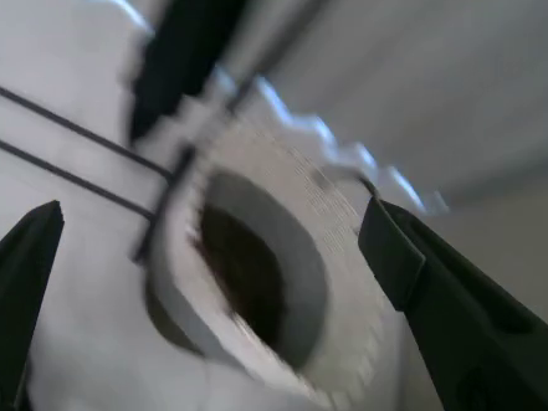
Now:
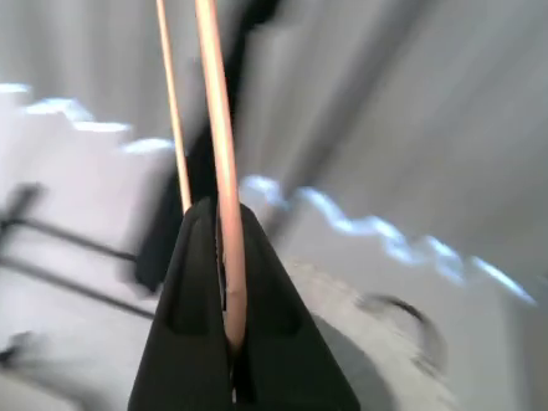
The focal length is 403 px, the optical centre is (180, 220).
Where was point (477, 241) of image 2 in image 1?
[397, 150]
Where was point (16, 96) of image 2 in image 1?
out of view
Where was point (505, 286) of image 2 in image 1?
[406, 196]
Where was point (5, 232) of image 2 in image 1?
out of view
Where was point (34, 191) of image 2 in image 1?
out of view
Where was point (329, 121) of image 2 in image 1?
[293, 3]
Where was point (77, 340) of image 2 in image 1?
[3, 201]
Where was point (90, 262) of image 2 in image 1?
[19, 119]
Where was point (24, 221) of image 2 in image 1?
out of view
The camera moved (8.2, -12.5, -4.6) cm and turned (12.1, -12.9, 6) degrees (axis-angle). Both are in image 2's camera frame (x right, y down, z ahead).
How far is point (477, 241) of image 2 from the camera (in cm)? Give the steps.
Match in image 1: (397, 150)
Lens distortion: too large to triangulate
Depth ≈ 124.0 cm
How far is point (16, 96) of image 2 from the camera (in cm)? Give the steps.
Match in image 1: out of view, so can't triangulate
Depth ≈ 150.2 cm
